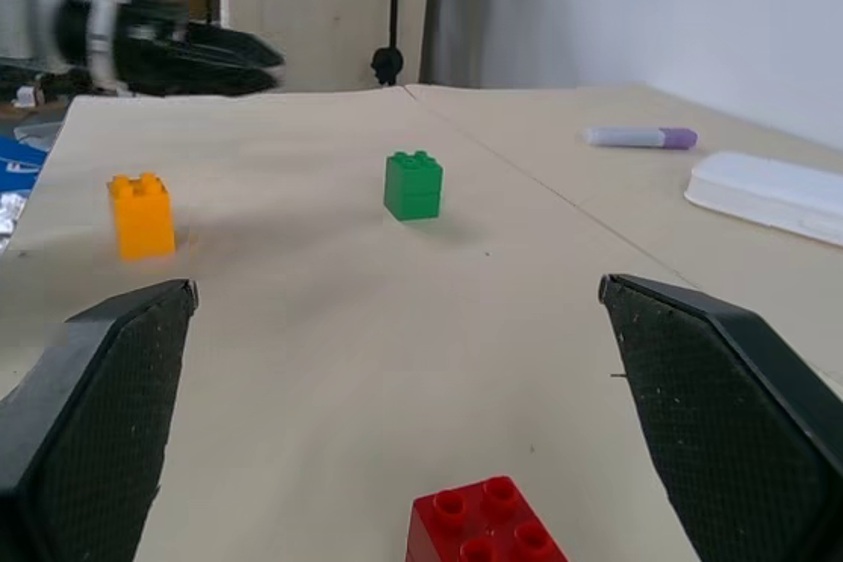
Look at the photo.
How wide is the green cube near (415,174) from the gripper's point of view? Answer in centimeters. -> About 3.8 cm.
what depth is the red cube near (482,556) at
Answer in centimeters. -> About 15.0 cm from the camera.
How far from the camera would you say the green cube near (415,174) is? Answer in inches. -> Its depth is about 15.9 in.
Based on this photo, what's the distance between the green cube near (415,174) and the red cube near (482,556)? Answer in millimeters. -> It comes to 285 mm.
